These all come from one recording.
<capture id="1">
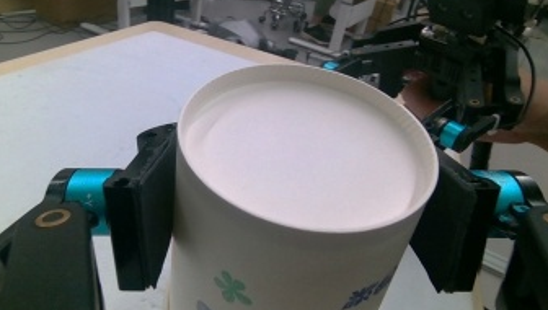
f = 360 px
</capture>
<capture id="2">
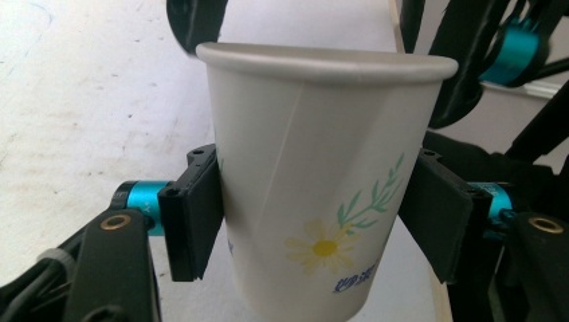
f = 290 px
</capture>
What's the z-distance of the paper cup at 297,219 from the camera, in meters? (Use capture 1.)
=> 0.074
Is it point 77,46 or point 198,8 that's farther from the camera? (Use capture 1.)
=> point 198,8
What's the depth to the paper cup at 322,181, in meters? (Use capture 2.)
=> 0.067
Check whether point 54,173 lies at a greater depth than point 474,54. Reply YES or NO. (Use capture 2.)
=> YES
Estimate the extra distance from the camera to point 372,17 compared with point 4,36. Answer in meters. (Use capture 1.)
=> 1.232
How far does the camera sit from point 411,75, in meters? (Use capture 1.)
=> 0.281
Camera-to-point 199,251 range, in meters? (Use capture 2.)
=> 0.079
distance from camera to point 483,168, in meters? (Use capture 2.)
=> 0.323
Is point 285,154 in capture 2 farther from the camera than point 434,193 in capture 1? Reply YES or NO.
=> NO
